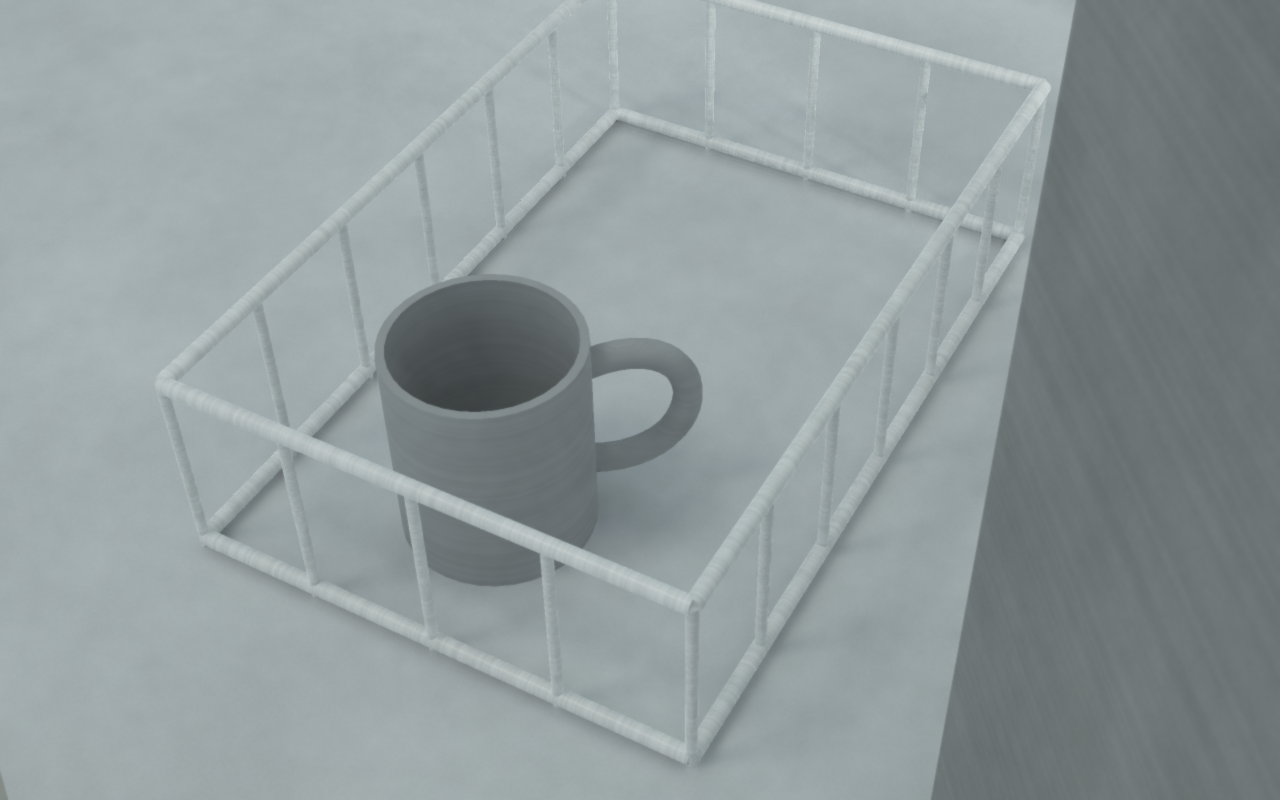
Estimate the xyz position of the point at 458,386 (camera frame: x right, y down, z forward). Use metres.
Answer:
(-0.061, -0.005, 0.582)

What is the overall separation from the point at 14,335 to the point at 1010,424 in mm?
438

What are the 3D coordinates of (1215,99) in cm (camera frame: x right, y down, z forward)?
(7.9, -4.2, 23.7)

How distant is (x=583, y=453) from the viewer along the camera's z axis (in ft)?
1.791

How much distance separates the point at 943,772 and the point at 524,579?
0.173 meters

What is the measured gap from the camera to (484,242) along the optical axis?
0.679 meters

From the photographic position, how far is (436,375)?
0.573 meters

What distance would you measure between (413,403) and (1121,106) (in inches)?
11.20

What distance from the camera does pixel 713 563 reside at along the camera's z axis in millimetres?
467

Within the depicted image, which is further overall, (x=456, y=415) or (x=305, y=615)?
(x=305, y=615)

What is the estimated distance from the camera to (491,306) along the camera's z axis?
561 millimetres

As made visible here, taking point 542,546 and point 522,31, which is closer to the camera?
point 542,546

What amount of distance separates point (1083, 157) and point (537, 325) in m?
0.292

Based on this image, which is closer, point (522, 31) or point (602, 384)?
point (602, 384)

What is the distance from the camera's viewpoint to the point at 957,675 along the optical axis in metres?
0.412

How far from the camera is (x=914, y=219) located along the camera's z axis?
2.283ft

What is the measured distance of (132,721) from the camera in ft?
1.723

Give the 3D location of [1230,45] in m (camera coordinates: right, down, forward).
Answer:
(0.079, -0.048, 0.231)

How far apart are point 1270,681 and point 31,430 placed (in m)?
0.487

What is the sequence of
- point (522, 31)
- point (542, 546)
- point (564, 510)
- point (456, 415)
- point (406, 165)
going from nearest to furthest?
point (542, 546), point (456, 415), point (564, 510), point (406, 165), point (522, 31)

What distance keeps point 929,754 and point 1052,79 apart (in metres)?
0.369

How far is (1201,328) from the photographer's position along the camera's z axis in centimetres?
25.0

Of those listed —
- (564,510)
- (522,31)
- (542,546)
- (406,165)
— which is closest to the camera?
(542,546)
